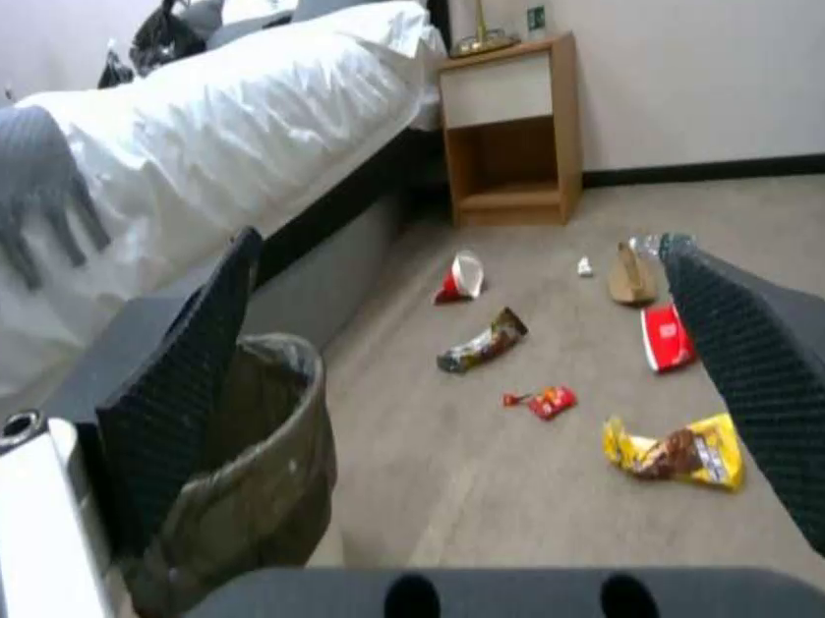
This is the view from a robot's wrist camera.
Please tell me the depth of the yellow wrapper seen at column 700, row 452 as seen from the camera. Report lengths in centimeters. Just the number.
66.4
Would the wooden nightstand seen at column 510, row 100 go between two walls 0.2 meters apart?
no
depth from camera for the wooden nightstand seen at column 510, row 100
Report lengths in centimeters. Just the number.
145.9
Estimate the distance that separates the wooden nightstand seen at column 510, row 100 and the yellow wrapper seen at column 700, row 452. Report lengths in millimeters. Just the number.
985
